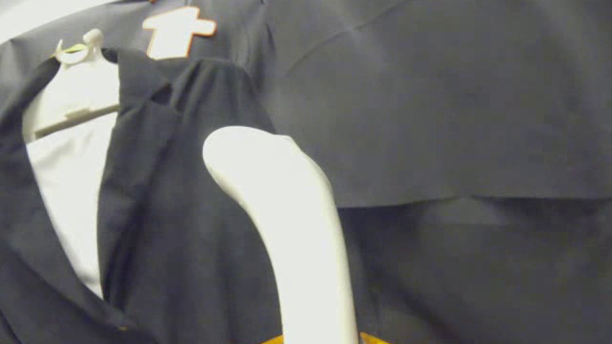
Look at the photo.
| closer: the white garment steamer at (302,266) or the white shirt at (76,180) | The white garment steamer. |
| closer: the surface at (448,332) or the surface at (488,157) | The surface at (488,157). |
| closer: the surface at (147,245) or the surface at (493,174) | The surface at (147,245). |
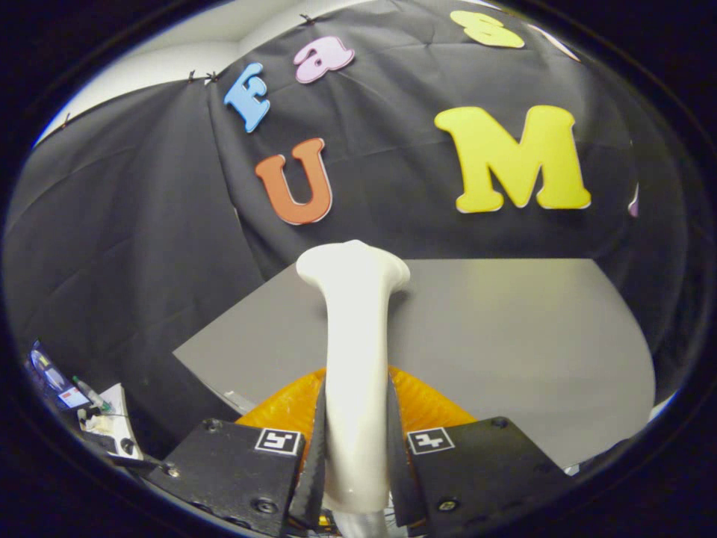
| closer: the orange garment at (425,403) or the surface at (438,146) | The orange garment at (425,403). |
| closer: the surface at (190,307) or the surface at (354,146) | The surface at (354,146). |
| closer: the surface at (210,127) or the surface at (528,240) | The surface at (528,240). |
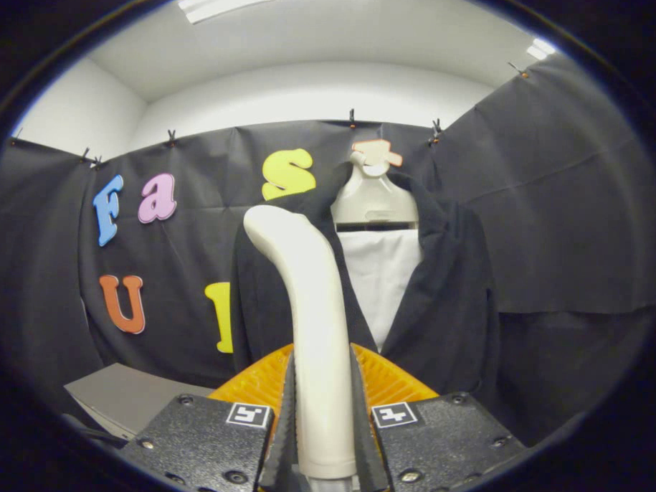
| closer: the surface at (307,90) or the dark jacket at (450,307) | The dark jacket at (450,307). |
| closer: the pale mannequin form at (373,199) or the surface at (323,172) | The pale mannequin form at (373,199). |
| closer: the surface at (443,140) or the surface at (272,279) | The surface at (272,279). |
